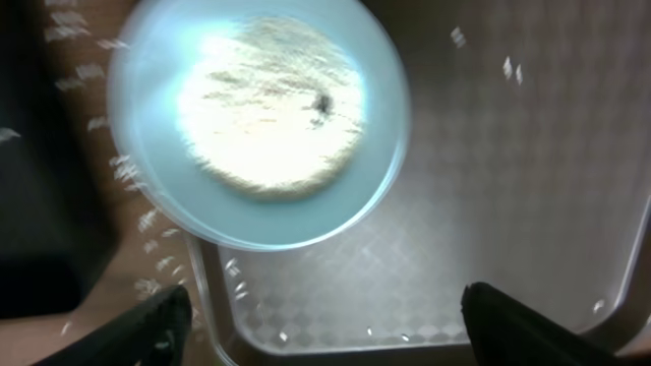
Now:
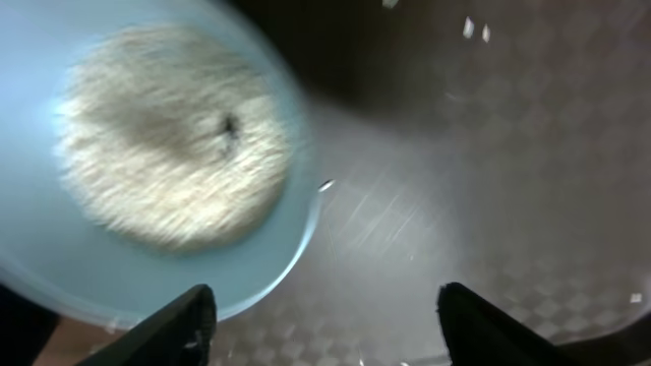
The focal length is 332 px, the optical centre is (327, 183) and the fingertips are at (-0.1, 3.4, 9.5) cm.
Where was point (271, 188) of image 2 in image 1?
[342, 159]
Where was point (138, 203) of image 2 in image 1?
[236, 151]
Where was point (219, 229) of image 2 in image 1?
[294, 183]
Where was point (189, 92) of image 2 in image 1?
[299, 72]
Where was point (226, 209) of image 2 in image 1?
[304, 168]
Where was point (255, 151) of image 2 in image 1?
[339, 128]
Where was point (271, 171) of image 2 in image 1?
[347, 145]
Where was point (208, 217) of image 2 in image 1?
[288, 172]
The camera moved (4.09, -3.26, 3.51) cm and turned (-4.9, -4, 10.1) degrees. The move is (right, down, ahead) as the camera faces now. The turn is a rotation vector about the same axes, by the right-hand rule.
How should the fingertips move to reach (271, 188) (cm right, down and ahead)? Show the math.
Same point in image 1: (342, 159)
Lens distortion: small
Corrected for the turn = (342, 159) rotated by (4.9, 4, -10.1) degrees = (358, 126)
Shift in x = 358 - 271 = 87 px
Pixels from centre = 358 - 327 = 31 px
Depth = (focal length · move right - pixels from centre · move ahead) / shift = (332 · 4.09 - 31 · 3.51) / 87 = (1357.88 - 108.81) / 87 = 1249.07 / 87 = 14.4 cm
Right of the camera = (x - centre x) · depth / focal length = (271 - 327) · 14.4 / 332 = -2.4 cm
Down from the camera = (y - centre y) · depth / focal length = (188 - 183) · 14.4 / 332 = 0.2 cm
Offset = (right, down, depth) - fingertips = (-2.4, 0.2, 14.4) - (-0.1, 3.4, 9.5) = (-2.3, -3.2, 4.9) cm
If I closed now, would that point be between the fingertips? no
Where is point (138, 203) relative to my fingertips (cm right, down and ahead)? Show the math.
Same point in image 1: (236, 151)
Lens distortion: small
Corrected for the turn = (236, 151) rotated by (4.9, 4, -10.1) degrees = (253, 137)
Shift in x = 253 - 138 = 115 px
Pixels from centre = 253 - 327 = -74 px
Depth = (focal length · move right - pixels from centre · move ahead) / shift = (332 · 4.09 - (-74) · 3.51) / 115 = (1357.88 - (-259.74)) / 115 = 1617.62 / 115 = 14.1 cm
Right of the camera = (x - centre x) · depth / focal length = (138 - 327) · 14.1 / 332 = -8.0 cm
Down from the camera = (y - centre y) · depth / focal length = (203 - 183) · 14.1 / 332 = 0.8 cm
Offset = (right, down, depth) - fingertips = (-8.0, 0.8, 14.1) - (-0.1, 3.4, 9.5) = (-7.9, -2.6, 4.6) cm
If I closed now, would that point be between the fingertips? no
